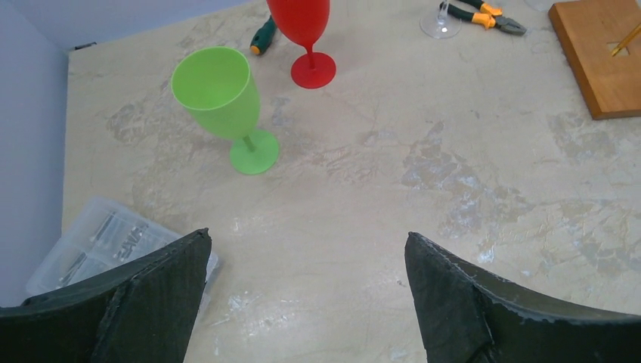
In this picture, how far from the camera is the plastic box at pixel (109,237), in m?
0.44 m, roughly.

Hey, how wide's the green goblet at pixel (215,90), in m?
It measures about 0.07 m.

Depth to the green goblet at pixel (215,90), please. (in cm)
The camera is 39 cm from the green goblet at pixel (215,90).

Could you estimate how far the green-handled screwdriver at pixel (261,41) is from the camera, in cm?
Somewhere near 54 cm.

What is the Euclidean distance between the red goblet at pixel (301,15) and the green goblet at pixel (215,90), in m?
That's roughly 0.14 m.

